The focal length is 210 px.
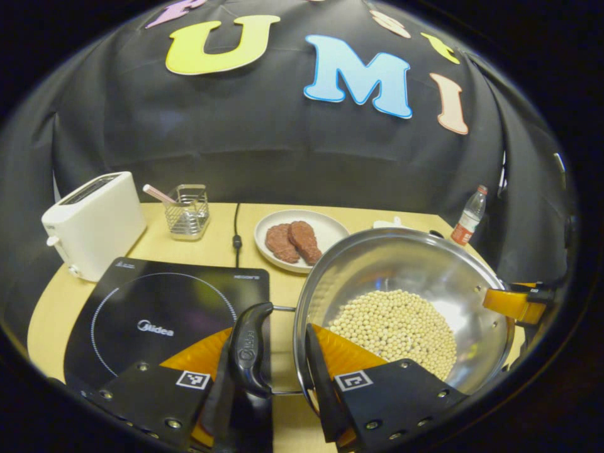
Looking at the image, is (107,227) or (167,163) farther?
(167,163)

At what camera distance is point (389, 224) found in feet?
1.81

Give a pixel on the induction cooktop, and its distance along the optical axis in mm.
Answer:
[156,308], 189 mm

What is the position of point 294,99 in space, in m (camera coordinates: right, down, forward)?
(-0.008, -0.394, 0.447)

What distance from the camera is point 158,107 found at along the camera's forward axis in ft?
1.18

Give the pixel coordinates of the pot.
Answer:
(408,276)

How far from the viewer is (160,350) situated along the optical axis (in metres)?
0.14

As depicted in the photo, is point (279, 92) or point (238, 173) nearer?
point (279, 92)

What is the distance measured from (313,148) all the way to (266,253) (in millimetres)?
377

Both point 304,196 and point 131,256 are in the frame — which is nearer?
point 131,256

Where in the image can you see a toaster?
(93, 223)

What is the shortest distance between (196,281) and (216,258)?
13.7 centimetres

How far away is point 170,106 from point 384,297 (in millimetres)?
682

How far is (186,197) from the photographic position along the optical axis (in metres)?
0.43

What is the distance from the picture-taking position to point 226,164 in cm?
52.5

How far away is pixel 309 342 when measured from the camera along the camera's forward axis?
10.6 cm

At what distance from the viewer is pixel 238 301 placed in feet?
0.75

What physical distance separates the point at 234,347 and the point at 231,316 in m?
0.13

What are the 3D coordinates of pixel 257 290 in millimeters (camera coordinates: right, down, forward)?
(-57, 97, 248)

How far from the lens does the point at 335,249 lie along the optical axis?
0.651ft
